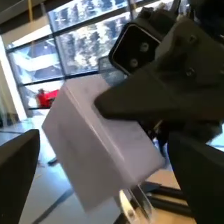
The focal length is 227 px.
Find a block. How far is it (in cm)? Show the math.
Position in the image: (93, 140)
Opposite edges: (66, 81), (126, 188)
Size in the image = √((126 − 66)² + (188 − 81)²) = 123 px
Real size ≈ 5.3 cm
Depth = focal length × real size / size in the image = 227 × 5.3 / 123 = 9.8 cm
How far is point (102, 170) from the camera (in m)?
0.100
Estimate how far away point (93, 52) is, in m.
3.952
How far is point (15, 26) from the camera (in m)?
4.483
